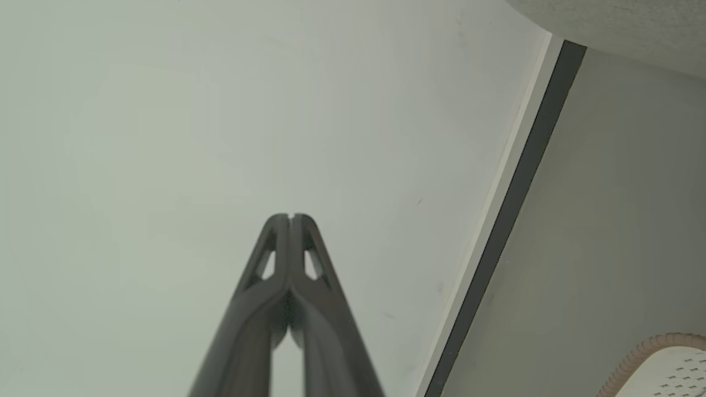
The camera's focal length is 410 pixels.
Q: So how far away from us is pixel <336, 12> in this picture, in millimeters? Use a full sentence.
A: In camera coordinates, pixel <336, 12> has a depth of 563 mm.
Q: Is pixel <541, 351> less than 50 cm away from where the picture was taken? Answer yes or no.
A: No
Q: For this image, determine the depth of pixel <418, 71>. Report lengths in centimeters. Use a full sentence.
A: Pixel <418, 71> has a depth from the camera of 63.0 cm.
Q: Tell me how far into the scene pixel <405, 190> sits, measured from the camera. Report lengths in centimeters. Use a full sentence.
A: Pixel <405, 190> is at a depth of 72.6 cm.
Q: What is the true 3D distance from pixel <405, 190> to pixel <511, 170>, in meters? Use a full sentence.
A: A string stretched from pixel <405, 190> to pixel <511, 170> would measure 0.184 m.
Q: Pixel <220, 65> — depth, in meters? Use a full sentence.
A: Pixel <220, 65> sits 0.563 m from the camera.
